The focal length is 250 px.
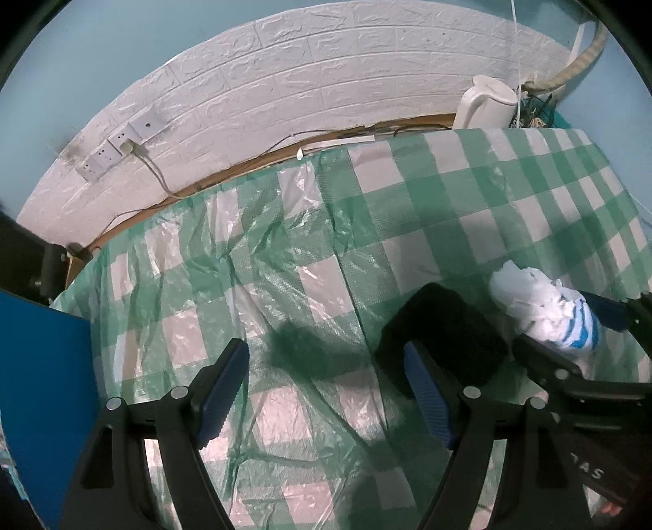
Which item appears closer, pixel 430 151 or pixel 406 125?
pixel 430 151

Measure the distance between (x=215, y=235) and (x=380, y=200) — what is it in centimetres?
11.1

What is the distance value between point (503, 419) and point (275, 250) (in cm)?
14.5

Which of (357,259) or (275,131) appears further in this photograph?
(275,131)

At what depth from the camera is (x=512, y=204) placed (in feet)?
0.47

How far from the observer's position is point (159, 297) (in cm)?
15.0

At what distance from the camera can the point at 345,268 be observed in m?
0.15

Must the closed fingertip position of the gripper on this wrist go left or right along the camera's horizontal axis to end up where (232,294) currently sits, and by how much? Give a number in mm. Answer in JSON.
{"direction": "left", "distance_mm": 57}

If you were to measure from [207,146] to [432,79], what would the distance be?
63.0cm

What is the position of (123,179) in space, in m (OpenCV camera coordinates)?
(-0.593, -0.283, 0.518)

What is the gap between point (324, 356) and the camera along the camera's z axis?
13.7 centimetres

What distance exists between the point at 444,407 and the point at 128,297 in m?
0.21

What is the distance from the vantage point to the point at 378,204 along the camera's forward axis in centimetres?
15.2

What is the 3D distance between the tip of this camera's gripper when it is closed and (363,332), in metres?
0.02

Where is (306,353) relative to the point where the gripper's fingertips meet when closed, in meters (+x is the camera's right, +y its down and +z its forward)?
(-0.010, 0.010, 0.007)

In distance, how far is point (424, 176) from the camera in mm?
152

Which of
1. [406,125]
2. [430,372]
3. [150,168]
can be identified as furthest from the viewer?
[406,125]

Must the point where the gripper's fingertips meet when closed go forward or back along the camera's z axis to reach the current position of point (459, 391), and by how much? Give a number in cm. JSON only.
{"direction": "back", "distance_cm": 6.2}

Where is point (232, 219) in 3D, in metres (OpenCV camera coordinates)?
(-0.061, -0.036, 0.154)

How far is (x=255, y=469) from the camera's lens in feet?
0.38

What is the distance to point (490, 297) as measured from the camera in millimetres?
135

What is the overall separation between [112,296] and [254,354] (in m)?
0.13

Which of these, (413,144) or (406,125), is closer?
(413,144)

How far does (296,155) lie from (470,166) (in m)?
0.60

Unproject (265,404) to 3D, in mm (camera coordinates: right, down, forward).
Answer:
(-35, 76, 130)

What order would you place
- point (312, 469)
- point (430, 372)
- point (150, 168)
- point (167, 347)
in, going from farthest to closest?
point (150, 168)
point (167, 347)
point (312, 469)
point (430, 372)

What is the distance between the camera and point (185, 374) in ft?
0.45
